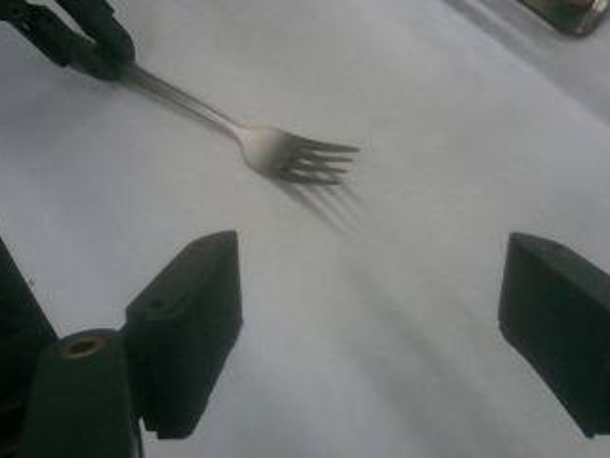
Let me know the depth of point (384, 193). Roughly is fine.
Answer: 18 cm
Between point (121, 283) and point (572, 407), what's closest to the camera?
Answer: point (572, 407)
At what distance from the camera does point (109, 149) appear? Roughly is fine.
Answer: 21 cm
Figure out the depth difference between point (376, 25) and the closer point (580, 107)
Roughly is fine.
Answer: 3 cm
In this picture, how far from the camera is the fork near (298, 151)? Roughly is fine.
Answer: 19 cm
